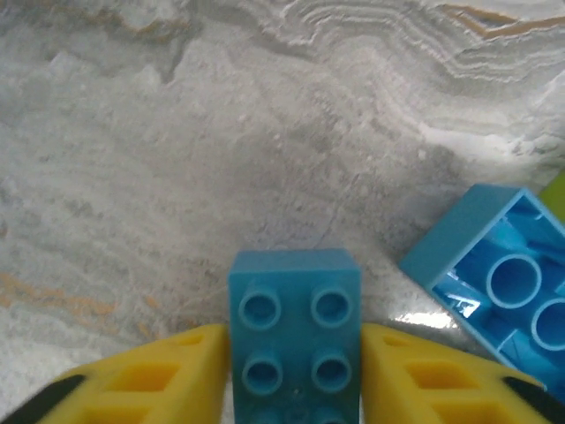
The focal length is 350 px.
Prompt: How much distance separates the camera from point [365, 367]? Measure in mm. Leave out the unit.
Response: 81

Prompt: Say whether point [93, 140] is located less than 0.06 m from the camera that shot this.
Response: No.

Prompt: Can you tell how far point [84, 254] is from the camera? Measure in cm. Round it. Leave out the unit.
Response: 10

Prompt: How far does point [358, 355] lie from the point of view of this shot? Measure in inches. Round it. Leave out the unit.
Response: 3

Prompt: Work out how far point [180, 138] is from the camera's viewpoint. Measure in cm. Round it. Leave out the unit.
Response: 9

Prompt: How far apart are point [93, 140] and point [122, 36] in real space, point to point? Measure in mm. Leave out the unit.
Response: 29

